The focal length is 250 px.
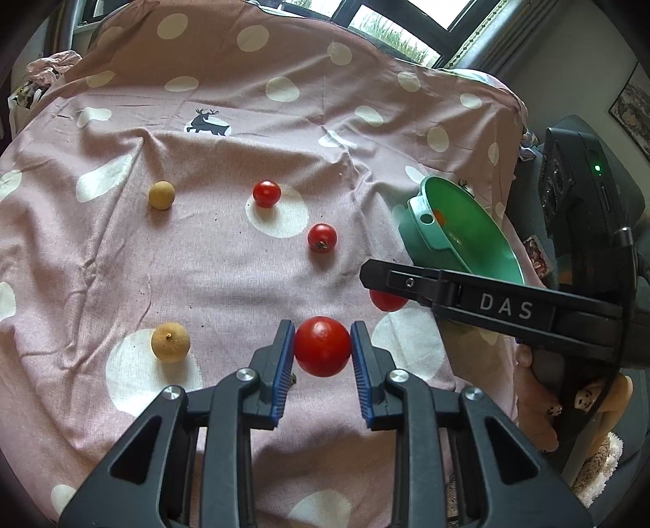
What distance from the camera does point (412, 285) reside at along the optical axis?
118mm

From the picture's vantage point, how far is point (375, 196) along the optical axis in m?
0.29

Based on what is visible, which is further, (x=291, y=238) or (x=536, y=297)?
(x=291, y=238)

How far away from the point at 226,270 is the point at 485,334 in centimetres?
32.1

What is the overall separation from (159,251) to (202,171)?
99mm

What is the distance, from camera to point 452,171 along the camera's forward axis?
0.54 m

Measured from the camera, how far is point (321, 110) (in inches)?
16.08

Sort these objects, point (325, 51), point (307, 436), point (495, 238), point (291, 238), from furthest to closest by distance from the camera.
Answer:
point (325, 51), point (495, 238), point (291, 238), point (307, 436)

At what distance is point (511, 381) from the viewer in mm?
263

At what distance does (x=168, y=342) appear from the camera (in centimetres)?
12.2

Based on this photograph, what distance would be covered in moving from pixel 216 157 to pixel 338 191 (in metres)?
0.15

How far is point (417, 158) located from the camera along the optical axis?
51.8 cm

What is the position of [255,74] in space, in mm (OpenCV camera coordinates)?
(-137, -374, 368)

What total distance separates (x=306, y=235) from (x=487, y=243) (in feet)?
0.97

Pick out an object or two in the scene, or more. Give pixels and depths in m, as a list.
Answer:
- red cherry tomato (322, 346): 0.106 m
- bowl (419, 211): 0.228 m

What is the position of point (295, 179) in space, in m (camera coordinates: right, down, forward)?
(-0.035, -0.098, 0.271)

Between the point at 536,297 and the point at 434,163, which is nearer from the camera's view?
the point at 536,297

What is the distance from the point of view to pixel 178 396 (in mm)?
61
